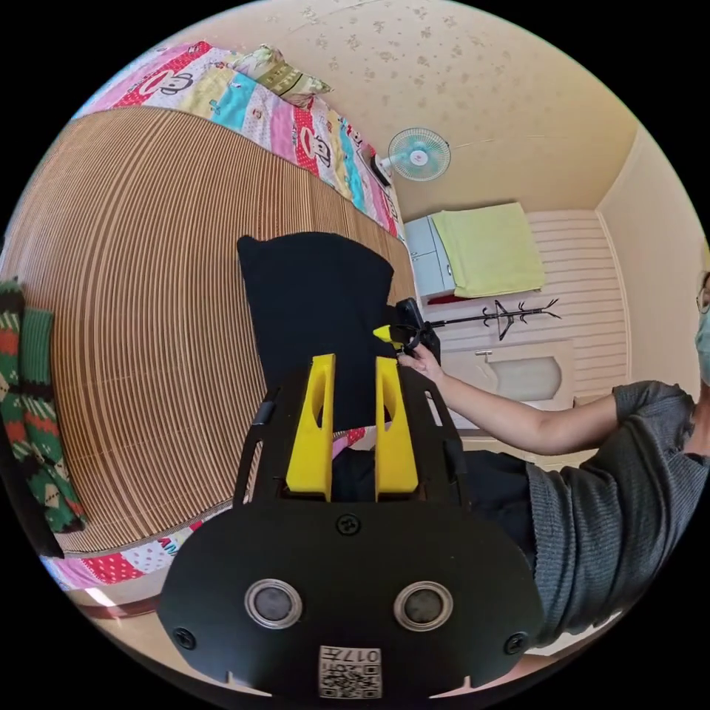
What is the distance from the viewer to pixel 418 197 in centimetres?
171.1

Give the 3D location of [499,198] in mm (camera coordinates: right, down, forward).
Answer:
(1556, -1808, 1559)

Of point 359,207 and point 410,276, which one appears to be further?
point 410,276

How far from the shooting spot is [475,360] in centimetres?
246.7

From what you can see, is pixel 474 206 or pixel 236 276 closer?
pixel 236 276

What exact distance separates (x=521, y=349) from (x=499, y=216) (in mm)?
1594

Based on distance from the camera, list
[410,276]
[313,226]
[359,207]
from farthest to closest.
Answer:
[410,276] → [359,207] → [313,226]

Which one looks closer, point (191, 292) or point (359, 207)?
point (191, 292)

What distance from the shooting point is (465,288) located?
2.00m

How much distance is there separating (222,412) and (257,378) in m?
0.10

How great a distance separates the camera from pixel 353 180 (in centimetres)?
80.7

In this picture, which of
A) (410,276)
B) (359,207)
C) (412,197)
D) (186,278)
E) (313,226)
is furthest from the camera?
(412,197)

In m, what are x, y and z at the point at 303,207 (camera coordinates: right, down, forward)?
(-0.176, -0.479, 0.530)

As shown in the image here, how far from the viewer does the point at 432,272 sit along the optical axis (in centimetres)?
212.8

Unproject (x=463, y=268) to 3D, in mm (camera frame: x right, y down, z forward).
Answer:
(1128, -1013, 1971)

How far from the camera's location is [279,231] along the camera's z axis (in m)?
0.46

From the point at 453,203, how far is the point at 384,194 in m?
1.28

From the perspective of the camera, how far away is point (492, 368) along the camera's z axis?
2370mm

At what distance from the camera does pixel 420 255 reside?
2.16m

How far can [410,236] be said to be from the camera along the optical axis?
215.0cm

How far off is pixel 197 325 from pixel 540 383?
3.14m

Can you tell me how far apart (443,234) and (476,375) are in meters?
1.80

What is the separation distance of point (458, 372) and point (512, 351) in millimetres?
758
